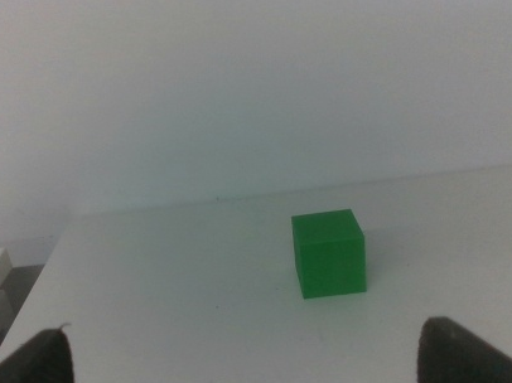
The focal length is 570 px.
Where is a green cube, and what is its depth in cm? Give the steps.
Pixel: (328, 233)
Edges: (325, 211), (334, 294)
Apparent size = sqrt((334 - 325)^2 + (294 - 211)^2) = 83 px
Physical size ≈ 7.0 cm
Depth = focal length * physical size / apparent size = 570 * 7.0 / 83 = 48.1 cm
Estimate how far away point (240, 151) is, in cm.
64.0
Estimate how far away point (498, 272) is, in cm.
45.8
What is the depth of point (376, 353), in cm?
39.3
